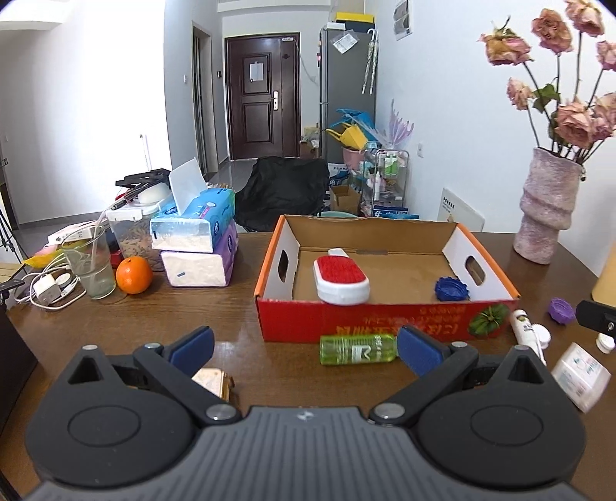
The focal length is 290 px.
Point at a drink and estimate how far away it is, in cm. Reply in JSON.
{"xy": [338, 350], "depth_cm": 29.7}
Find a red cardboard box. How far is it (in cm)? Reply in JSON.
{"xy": [403, 256], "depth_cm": 50.8}
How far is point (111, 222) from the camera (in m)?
0.414
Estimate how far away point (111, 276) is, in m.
0.413
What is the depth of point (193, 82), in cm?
276.5
